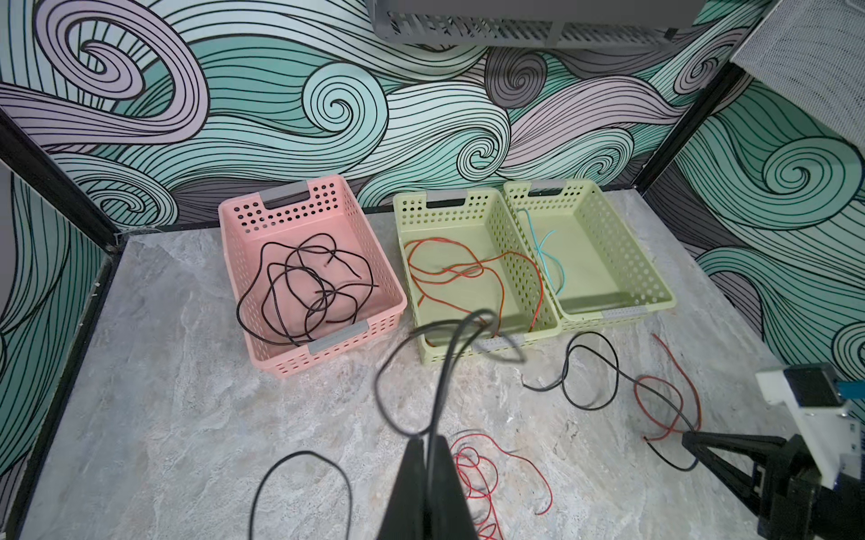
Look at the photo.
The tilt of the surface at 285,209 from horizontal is 81 deg.
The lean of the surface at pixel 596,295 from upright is 88 deg.
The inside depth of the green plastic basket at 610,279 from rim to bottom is 8 centimeters.
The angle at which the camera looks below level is 53 deg.
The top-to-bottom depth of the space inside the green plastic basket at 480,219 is 8 centimeters.
